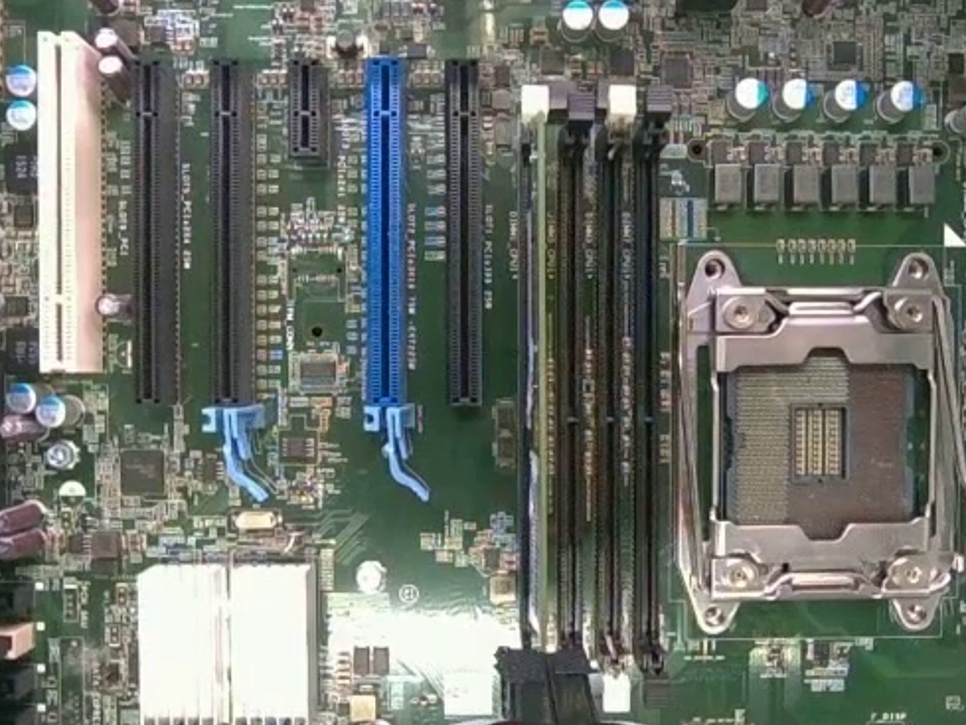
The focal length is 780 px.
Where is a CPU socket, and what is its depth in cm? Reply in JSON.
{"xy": [820, 481], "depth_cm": 20.9}
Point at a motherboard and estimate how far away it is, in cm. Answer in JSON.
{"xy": [633, 287], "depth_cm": 20.9}
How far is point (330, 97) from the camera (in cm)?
20.9
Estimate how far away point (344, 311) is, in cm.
21.0
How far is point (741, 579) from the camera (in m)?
0.207
